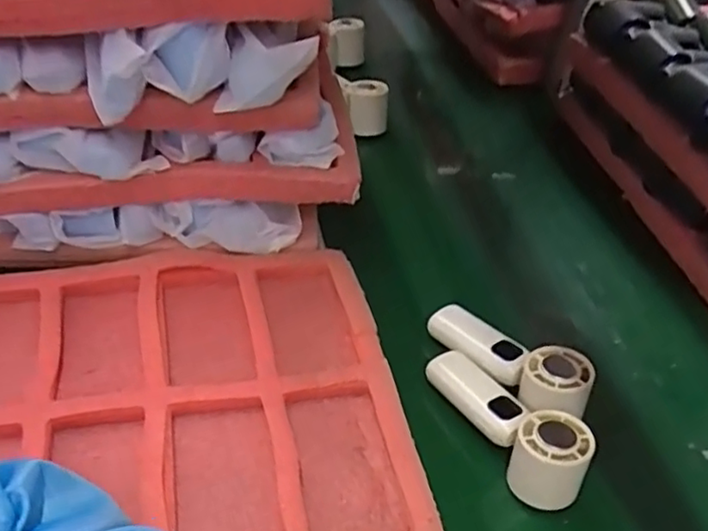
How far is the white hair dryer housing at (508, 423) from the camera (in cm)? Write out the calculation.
Edges: (426, 376), (589, 466)
Real span ~ 15.1 cm
Apparent span = sqrt((589 - 426)**2 + (466 - 376)**2) = 186 px
Focal length ~ 640 px
Depth = focal length * real span / apparent span = 640 * 15.1 / 186 = 52.0 cm
